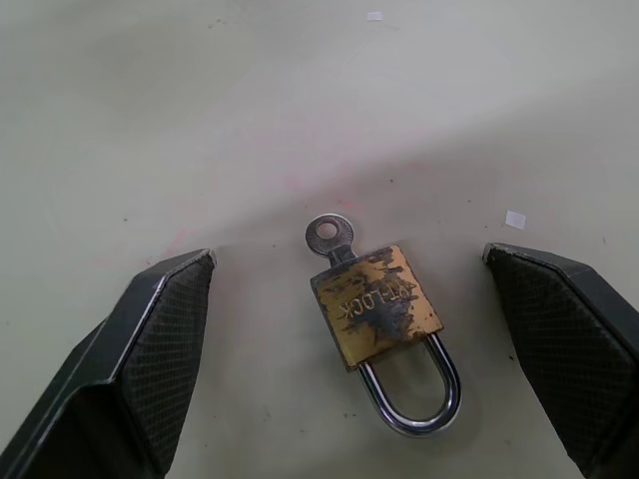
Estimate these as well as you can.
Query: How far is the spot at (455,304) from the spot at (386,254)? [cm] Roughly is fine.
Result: 2 cm
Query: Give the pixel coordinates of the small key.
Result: (329,236)
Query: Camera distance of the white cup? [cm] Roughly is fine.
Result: no white cup visible
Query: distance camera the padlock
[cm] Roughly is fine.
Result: 9 cm
